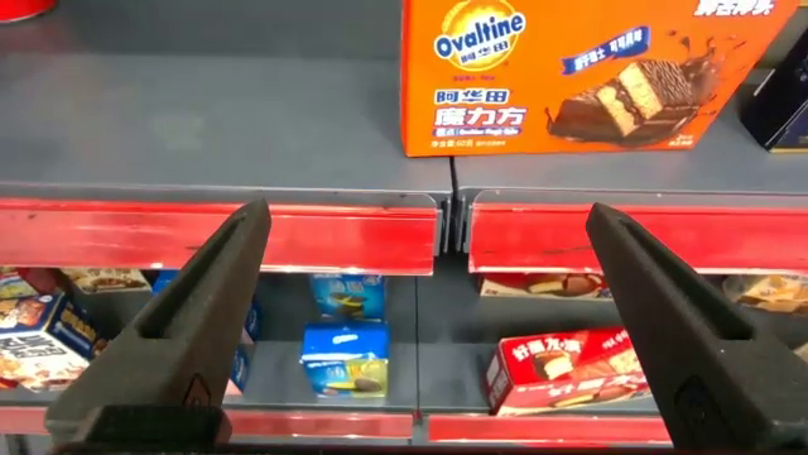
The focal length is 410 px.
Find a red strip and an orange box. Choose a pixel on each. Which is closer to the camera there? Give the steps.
Red strip: at (57, 233), depth ≈ 22.8 cm
Orange box: at (573, 75), depth ≈ 20.6 cm
Comparison: 20.6 < 22.8
Closer to the camera: orange box
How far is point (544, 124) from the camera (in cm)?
22.8
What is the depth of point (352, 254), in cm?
23.3
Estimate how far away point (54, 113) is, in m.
0.268
